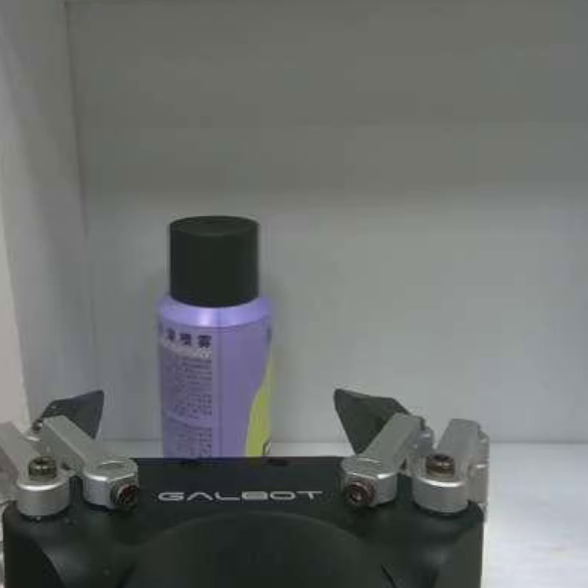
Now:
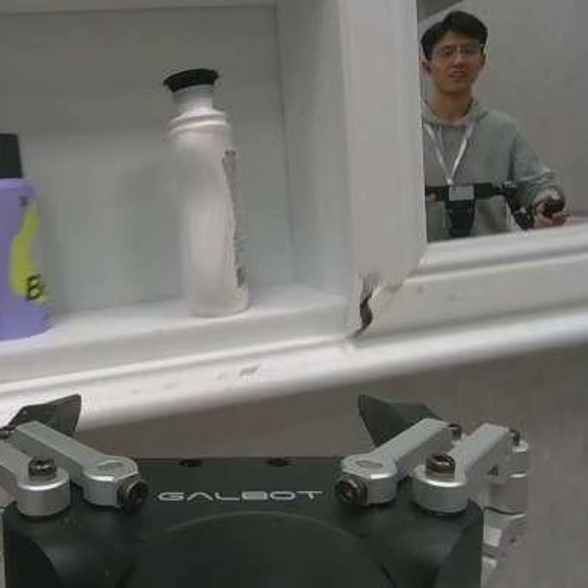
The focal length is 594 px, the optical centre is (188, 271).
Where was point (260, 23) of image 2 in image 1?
out of view
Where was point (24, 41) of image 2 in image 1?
[273, 38]
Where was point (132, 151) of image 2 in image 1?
[421, 223]
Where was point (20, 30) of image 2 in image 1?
[268, 20]
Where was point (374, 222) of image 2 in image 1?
out of view
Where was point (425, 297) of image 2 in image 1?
out of view
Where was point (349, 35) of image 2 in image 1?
out of view
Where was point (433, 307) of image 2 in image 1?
out of view
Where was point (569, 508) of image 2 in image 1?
out of view
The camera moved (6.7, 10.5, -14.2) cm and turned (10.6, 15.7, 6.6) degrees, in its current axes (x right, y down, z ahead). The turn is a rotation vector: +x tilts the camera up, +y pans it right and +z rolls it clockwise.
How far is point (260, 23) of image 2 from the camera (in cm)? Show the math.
Same point in image 1: out of view, so can't triangulate
Estimated depth ~ 41.7 cm
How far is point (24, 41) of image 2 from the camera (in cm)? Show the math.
Same point in image 1: (273, 38)
Lens distortion: small
With the camera's turn undone = (273, 38) rotated by (-10.6, -15.7, -6.6) degrees = (89, 159)
Disparity in y = 159 - 41 = 118 px
Pixels from centre = 159 - 271 = -112 px
Depth = (focal length * move down - pixels from centre * move ahead) / disparity = (594 * 10.5 - (-112) * (-14.2)) / 118 = (6237 - 1590.4) / 118 = 4646.6 / 118 = 39.4 cm
